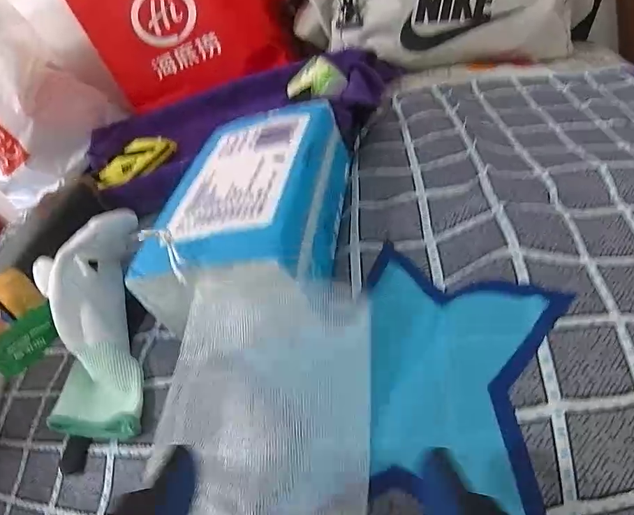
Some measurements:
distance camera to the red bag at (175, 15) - 44.1 centimetres
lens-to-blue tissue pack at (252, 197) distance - 21.1 centimetres
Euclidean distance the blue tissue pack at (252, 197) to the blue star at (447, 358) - 11.9 centimetres
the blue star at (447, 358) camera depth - 16.9 centimetres
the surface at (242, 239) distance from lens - 18.9 centimetres
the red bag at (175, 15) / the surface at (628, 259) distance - 50.7 centimetres
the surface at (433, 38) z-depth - 41.2 centimetres
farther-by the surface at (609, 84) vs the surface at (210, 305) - 13.3 centimetres
